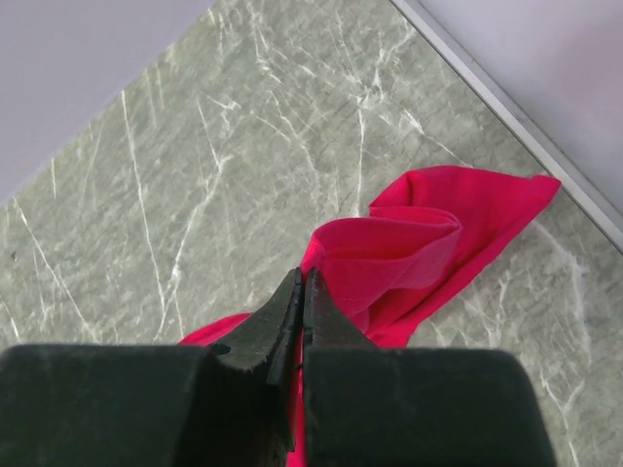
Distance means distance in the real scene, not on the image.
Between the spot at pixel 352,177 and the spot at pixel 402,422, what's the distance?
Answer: Estimated: 36.1 centimeters.
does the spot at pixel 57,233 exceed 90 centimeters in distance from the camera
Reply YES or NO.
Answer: NO.
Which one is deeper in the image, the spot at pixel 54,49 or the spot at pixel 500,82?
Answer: The spot at pixel 54,49 is further away.
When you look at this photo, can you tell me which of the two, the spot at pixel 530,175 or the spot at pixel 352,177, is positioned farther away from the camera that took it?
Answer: The spot at pixel 352,177, I'd say.
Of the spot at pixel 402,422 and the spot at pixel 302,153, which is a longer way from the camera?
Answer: The spot at pixel 302,153 is further.
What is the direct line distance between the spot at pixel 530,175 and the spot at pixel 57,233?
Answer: Best guess: 57.8 centimeters.
